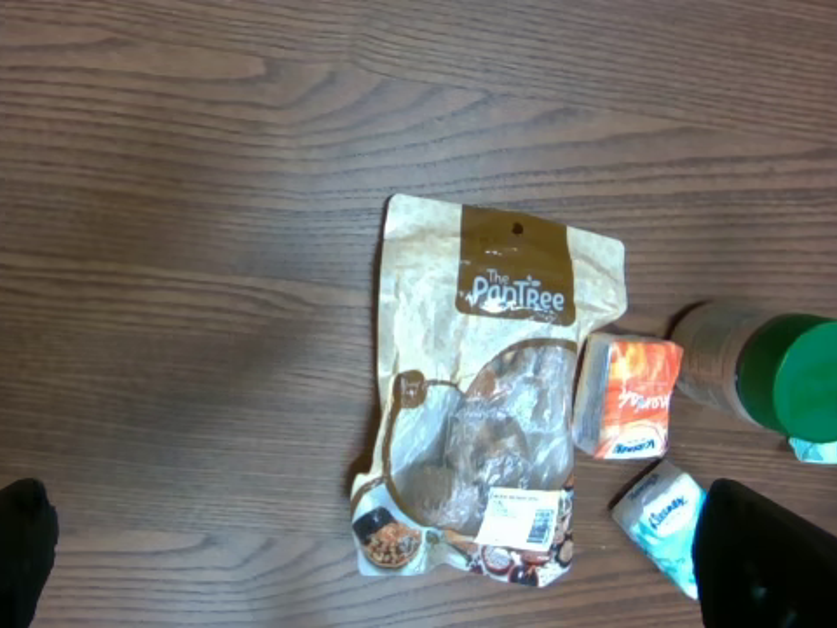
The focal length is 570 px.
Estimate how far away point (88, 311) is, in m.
0.32
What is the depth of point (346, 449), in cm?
35.1
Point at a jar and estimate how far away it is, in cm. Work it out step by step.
Position in the image: (787, 368)
Edge pixels: (766, 427), (787, 314)
Size in pixels = √((787 - 766)² + (427 - 314)²) = 115 px
True size ≈ 6.2 cm
Distance from the camera = focal length × true size / size in pixels = 570 × 6.2 / 115 = 30.7 cm
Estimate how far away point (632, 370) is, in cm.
33.3
